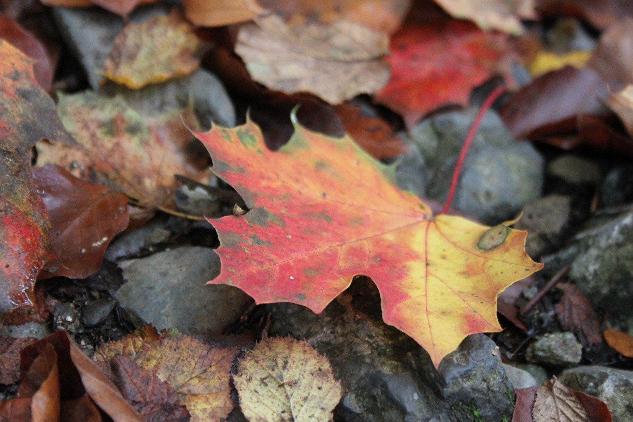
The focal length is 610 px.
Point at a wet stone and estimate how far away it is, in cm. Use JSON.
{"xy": [481, 169], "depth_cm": 21.2}
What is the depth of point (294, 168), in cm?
16.4
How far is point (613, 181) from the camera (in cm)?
20.7
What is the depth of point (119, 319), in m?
0.161
